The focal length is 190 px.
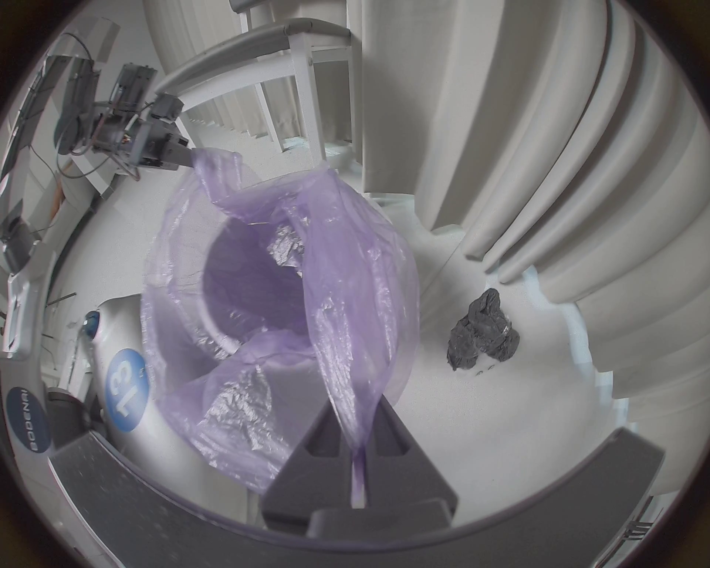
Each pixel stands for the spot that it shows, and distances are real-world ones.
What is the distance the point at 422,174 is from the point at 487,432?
617mm

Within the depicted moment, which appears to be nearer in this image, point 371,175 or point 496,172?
point 496,172

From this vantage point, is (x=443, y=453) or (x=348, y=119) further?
(x=348, y=119)

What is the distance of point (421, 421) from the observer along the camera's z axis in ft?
1.020

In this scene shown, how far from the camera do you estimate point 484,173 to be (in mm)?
308

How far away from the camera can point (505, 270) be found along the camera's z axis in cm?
35.9

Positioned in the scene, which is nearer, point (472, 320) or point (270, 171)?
point (472, 320)

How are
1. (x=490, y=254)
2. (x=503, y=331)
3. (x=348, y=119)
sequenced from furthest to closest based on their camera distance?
(x=348, y=119)
(x=490, y=254)
(x=503, y=331)

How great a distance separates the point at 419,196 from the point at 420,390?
46.5cm

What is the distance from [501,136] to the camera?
22.9 centimetres

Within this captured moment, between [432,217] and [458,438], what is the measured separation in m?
0.483

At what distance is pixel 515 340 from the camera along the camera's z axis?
21.7 centimetres

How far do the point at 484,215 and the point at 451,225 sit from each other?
17.1 centimetres

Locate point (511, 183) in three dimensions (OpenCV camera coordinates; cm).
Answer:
(25.8, -16.7, 23.6)

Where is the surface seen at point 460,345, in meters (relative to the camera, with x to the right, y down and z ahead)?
(0.177, 0.100, 0.286)

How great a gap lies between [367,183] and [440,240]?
10.07 inches

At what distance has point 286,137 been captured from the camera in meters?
0.681

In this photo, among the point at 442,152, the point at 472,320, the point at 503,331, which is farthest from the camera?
the point at 442,152

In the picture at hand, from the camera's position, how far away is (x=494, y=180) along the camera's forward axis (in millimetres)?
301

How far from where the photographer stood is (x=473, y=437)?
0.284 metres

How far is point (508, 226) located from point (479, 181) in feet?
0.374

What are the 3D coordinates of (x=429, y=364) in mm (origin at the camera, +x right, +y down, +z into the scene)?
(152, 161, 356)

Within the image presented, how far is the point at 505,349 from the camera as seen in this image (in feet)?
0.751
